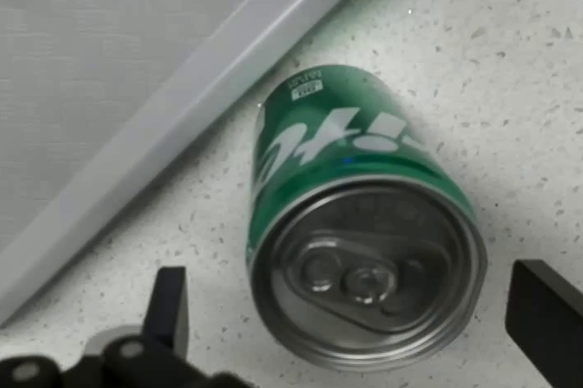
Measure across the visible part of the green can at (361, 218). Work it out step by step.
True size ≈ 5.2 cm
Opposite edges: (252, 210), (478, 227)
Size in the image = sqrt((478 - 252)^2 + (227 - 210)^2) = 227 px
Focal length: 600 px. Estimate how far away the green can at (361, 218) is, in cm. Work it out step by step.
Distance = focal length * true size / size in the image = 600 * 5.2 / 227 = 13.7 cm
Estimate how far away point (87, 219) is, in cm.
23.0
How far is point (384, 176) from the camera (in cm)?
13.1
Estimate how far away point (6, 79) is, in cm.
22.1
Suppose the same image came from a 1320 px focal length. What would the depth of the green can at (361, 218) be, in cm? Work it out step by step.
Distance = focal length * true size / size in the image = 1320 * 5.2 / 227 = 30.2 cm
